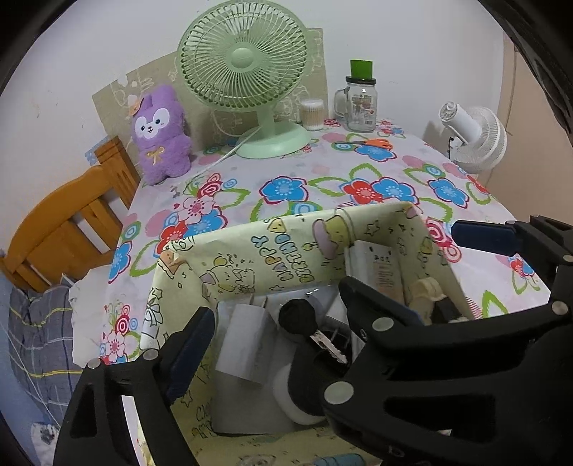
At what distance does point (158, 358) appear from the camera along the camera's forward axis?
0.07 m

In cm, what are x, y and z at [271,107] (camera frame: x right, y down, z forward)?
(-3.5, -29.8, 38.7)

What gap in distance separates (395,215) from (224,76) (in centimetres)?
31.5

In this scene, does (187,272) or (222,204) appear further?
(222,204)

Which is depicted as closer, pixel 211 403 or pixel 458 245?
pixel 458 245

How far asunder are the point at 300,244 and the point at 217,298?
10.2 cm

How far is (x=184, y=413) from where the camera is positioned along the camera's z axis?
0.10m

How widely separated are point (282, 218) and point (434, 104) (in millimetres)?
882

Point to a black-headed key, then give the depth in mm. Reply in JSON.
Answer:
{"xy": [297, 317], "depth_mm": 179}

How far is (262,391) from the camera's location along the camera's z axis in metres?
0.16

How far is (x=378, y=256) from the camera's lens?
156 mm

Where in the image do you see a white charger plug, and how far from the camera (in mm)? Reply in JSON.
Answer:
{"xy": [244, 337], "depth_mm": 148}

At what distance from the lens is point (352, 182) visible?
332 mm

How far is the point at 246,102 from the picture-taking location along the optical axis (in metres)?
0.31

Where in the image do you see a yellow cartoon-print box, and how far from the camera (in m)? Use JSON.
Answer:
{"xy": [272, 247], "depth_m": 0.162}

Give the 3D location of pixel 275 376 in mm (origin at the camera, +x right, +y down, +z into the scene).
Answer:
(-11, 106, 164)

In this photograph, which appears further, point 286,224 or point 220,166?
point 220,166

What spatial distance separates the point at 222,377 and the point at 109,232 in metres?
0.64

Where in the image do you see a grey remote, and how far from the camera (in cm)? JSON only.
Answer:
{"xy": [383, 272], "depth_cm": 15.3}

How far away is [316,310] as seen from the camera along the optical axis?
188 millimetres

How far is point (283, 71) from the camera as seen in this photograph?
0.26m
